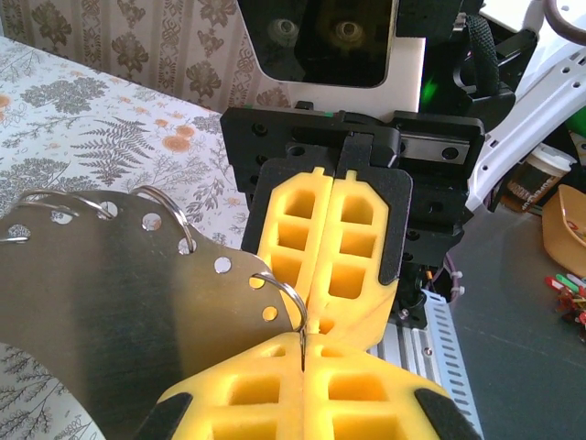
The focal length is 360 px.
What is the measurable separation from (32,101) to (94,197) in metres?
0.549

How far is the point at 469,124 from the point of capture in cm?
13.2

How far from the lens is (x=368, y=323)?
105 mm

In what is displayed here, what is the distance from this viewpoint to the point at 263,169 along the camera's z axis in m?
0.125

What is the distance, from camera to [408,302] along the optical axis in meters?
0.458

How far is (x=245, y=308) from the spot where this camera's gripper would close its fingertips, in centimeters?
2.0

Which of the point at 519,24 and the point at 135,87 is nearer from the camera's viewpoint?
the point at 519,24

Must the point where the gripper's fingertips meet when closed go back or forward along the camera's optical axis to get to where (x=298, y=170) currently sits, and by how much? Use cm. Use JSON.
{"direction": "forward", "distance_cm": 3.0}

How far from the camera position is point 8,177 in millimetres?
404

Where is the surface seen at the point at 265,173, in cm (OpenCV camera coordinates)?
(-1.0, -1.6, 12.4)

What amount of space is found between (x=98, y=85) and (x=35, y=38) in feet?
0.696

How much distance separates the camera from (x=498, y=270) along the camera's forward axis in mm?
592

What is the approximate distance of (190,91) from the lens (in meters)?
0.701

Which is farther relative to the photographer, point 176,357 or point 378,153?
point 378,153

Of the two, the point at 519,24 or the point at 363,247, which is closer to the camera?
the point at 363,247

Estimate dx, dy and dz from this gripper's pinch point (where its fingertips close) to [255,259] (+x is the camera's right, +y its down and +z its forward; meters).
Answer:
(-0.014, -0.023, 0.009)

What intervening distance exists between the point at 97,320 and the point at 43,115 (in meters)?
0.528

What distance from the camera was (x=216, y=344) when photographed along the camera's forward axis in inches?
3.98

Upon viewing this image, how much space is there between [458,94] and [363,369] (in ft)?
0.615

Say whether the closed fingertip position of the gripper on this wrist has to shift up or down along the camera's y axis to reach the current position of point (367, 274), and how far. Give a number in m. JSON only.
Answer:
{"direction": "up", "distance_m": 0.018}

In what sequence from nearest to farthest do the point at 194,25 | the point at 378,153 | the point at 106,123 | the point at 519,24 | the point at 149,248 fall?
1. the point at 149,248
2. the point at 378,153
3. the point at 519,24
4. the point at 106,123
5. the point at 194,25

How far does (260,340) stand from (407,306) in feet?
1.282

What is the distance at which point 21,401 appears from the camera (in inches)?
10.55

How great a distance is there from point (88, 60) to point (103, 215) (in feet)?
2.453

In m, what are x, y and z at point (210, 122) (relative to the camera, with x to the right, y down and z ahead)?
(-0.150, -0.172, 0.623)

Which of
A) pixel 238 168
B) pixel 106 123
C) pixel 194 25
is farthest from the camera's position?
pixel 194 25

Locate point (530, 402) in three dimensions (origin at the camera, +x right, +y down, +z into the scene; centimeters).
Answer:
(28.1, 21.8, 42.3)
